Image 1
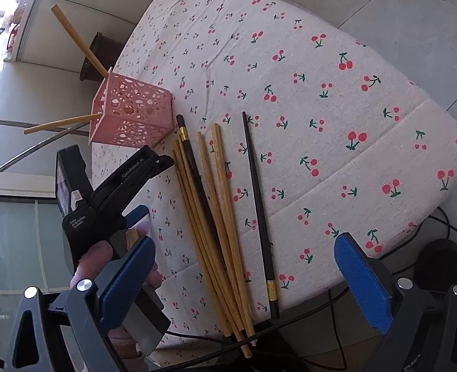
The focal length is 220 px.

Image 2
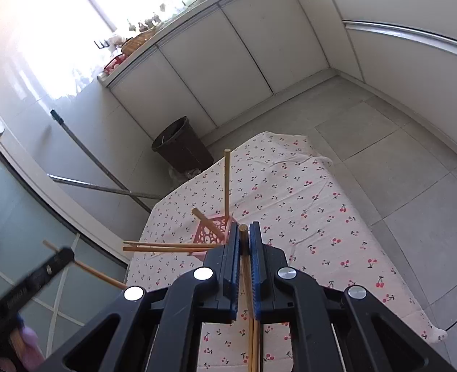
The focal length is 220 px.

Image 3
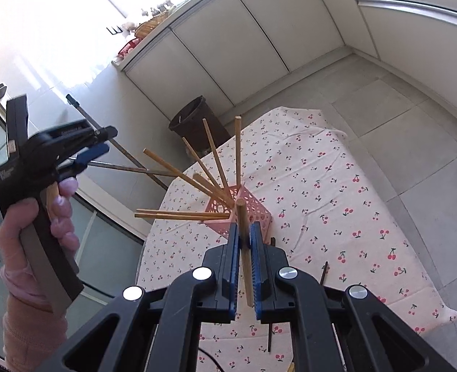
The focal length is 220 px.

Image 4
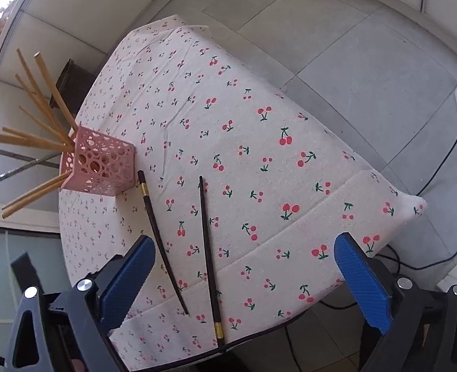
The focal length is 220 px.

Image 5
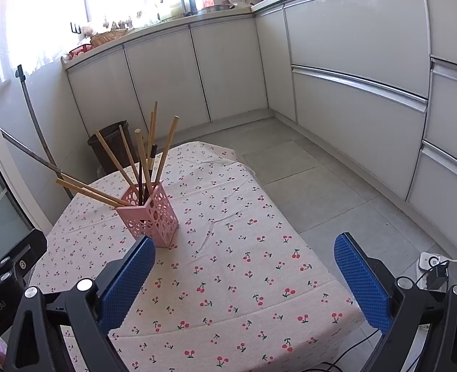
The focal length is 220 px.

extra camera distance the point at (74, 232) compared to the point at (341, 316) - 10.1 in
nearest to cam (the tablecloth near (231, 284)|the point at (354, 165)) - The tablecloth near (231, 284)
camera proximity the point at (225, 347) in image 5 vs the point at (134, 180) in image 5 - The point at (225, 347) in image 5
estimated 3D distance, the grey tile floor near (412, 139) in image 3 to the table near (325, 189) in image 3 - 19.4 in
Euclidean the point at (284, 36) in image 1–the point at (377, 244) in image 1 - 8.1 in
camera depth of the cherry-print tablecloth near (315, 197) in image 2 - 16.4 in
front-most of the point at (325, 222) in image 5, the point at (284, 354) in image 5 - The point at (284, 354) in image 5
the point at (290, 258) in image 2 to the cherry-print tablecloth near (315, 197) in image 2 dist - 5.2 in
